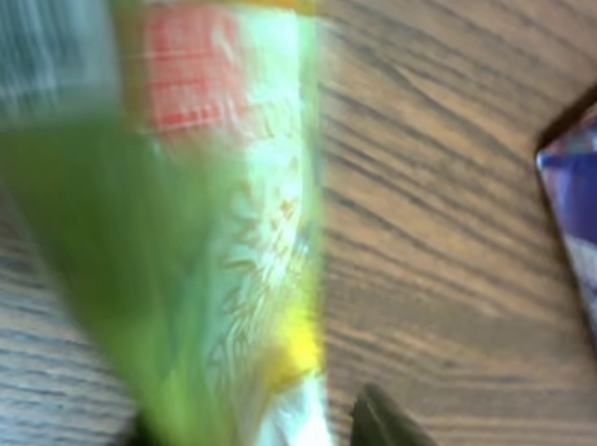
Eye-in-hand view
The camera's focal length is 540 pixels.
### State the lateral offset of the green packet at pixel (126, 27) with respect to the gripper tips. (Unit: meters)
left by 0.023 meters

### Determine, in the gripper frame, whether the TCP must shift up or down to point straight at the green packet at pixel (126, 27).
up

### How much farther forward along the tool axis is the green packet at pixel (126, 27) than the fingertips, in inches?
0.8 inches

